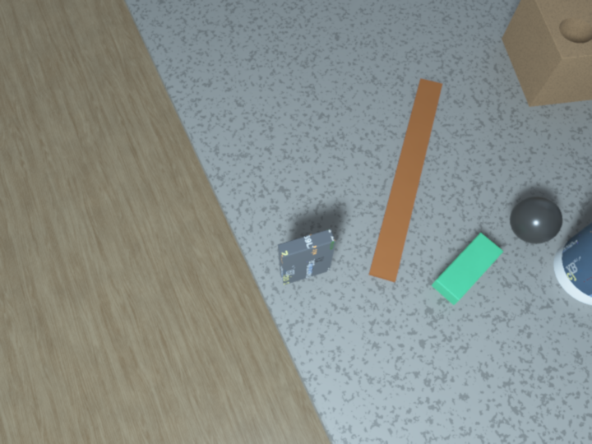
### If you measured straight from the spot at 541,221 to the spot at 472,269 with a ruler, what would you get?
7 centimetres

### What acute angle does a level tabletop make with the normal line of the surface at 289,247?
90 deg

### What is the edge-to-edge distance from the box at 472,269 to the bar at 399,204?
3 centimetres

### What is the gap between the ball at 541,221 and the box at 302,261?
17 centimetres

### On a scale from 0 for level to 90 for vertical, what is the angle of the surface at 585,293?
90 deg

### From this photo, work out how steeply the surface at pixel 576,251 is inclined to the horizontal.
90 deg

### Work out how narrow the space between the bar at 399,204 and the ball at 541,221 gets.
9 centimetres

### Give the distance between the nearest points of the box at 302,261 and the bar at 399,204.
3 centimetres

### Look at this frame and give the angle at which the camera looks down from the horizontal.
65 deg

